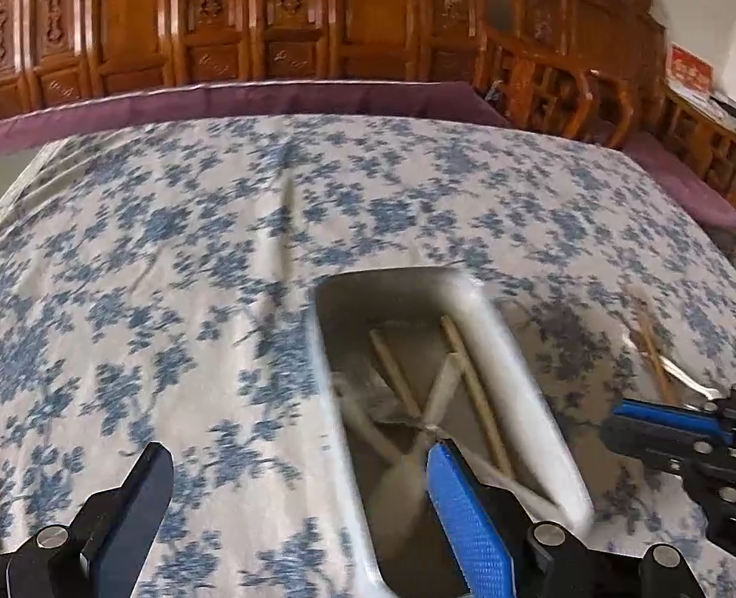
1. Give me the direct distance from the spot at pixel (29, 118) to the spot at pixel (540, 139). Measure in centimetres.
approx 130.8 cm
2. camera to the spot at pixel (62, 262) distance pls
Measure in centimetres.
The spot at pixel (62, 262) sits about 34.7 cm away.
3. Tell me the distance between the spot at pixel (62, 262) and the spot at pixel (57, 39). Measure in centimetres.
Roughly 111.4 cm.
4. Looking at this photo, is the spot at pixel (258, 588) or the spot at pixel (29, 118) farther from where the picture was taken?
Probably the spot at pixel (29, 118).
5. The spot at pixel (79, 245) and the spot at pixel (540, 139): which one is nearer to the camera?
Closer: the spot at pixel (79, 245)
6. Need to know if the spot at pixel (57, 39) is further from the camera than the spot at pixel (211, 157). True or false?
true
